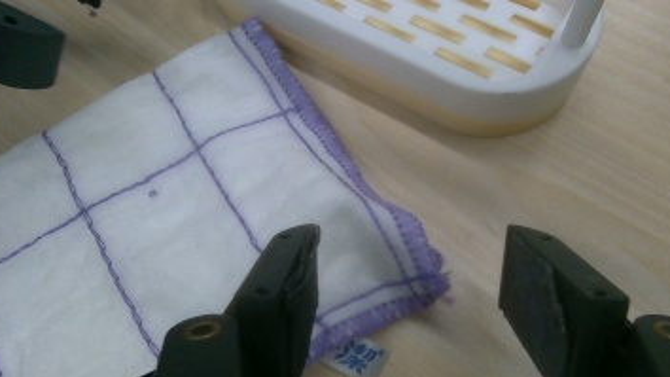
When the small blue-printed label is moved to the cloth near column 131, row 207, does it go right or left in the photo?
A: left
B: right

A

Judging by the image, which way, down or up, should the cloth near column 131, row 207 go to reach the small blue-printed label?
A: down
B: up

A

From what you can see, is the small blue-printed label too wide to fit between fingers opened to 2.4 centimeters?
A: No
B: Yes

A

